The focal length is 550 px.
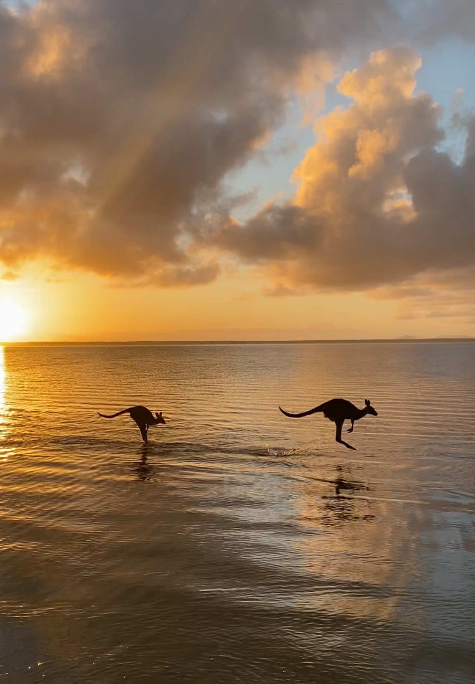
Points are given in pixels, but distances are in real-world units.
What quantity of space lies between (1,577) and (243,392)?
28.8 metres

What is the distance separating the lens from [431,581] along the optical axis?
275 inches

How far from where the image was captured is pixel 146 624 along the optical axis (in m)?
5.93

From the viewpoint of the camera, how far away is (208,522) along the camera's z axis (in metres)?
9.43

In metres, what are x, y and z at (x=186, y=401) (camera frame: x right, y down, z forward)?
(-2.80, 3.28, 30.27)

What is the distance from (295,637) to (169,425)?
16.5 meters

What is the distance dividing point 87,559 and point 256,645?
3127mm

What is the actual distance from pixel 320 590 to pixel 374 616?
31.2 inches

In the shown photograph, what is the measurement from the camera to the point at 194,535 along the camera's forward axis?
8.73 m

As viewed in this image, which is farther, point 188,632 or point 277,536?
point 277,536

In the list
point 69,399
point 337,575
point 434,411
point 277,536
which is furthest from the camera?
point 69,399

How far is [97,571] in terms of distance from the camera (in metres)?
7.29

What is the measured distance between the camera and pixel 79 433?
19.7 meters

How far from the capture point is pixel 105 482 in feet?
40.4

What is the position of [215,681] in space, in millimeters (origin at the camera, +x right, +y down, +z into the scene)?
(-200, 3037, 4945)

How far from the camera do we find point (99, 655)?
5320mm

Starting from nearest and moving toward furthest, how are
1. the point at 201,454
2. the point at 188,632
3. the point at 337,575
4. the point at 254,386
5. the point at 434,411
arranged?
the point at 188,632
the point at 337,575
the point at 201,454
the point at 434,411
the point at 254,386

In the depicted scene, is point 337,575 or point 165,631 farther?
point 337,575

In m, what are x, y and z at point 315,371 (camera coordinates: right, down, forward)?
(8.87, 3.29, 62.69)

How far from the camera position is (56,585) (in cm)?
688

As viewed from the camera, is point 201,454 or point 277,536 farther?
point 201,454

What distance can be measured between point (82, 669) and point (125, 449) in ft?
39.0

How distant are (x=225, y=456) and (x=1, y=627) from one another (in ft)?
32.2
